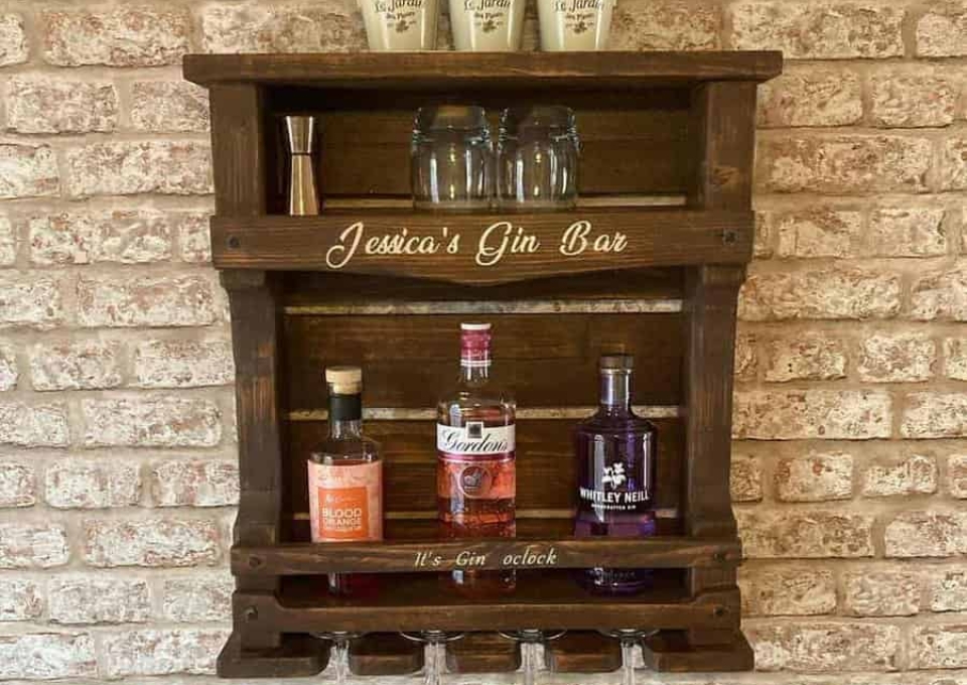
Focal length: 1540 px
Query: From the image, estimate how long the top shelf at <482, 67> really is.
Result: approximately 61 cm
Query: Ignore everything else; how wide is the purple glass bottle at <616, 475>?
Result: approximately 8 cm
Query: Range to the purple glass bottle at <616, 475>?
Result: approximately 167 cm
Query: 20 cm wide hole, the glass tumbler at <451, 159> pass or not
Result: yes
